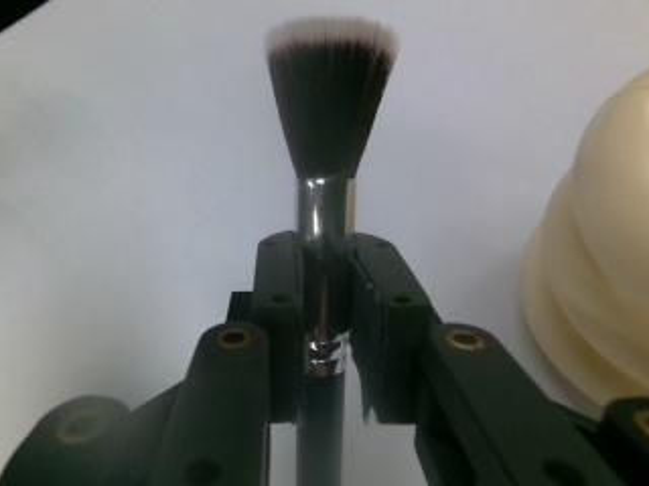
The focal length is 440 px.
> Estimate how far from the lens the surface at [53, 331] is.
22.1 centimetres
> depth of the surface at [122, 302]
22.5 centimetres
> Now find how far the surface at [207, 138] is from the surface at [53, 331].
14.5 centimetres
> Estimate the extra distance from the camera to the surface at [207, 138] compared with the surface at [88, 278].
4.1 centimetres
> Which is at less depth: the surface at [230, 84] or the surface at [222, 335]?
The surface at [222, 335]
> Could you work out the distance between the surface at [607, 345] and the surface at [122, 302]?
21.1 centimetres
> How far would I have to move to get from the surface at [230, 84] to the surface at [88, 278] in a straight line?
16.1 centimetres
